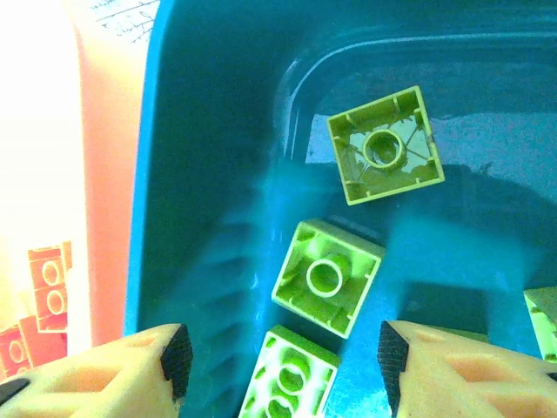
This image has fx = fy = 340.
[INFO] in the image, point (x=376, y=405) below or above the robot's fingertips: below
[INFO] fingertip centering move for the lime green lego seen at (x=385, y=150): 0.04 meters right and 0.04 meters up
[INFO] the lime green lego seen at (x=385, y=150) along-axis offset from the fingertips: 0.05 meters
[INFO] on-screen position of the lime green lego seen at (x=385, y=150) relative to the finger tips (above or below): above
